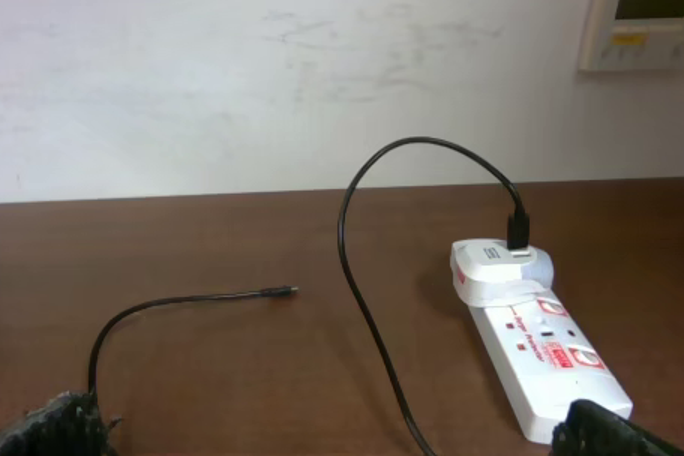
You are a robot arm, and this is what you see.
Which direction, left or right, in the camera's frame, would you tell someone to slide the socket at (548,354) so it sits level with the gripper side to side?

Left.

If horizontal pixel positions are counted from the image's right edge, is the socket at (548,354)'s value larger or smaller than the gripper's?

Smaller.

